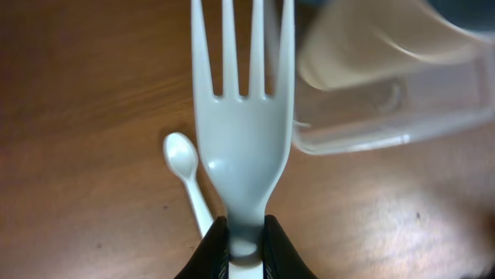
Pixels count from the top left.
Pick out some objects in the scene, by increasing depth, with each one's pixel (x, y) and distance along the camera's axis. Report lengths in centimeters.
white plastic spoon: [181, 156]; 29.3 cm
clear plastic container: [436, 101]; 31.5 cm

